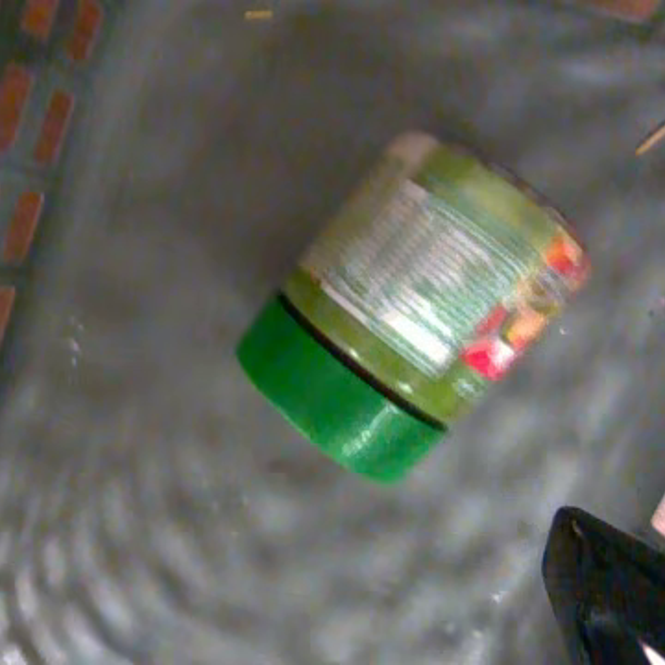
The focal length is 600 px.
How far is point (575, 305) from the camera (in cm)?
20.4
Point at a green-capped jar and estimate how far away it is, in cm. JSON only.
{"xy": [438, 276], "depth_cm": 14.8}
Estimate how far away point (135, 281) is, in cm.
23.5
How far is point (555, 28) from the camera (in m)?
0.188
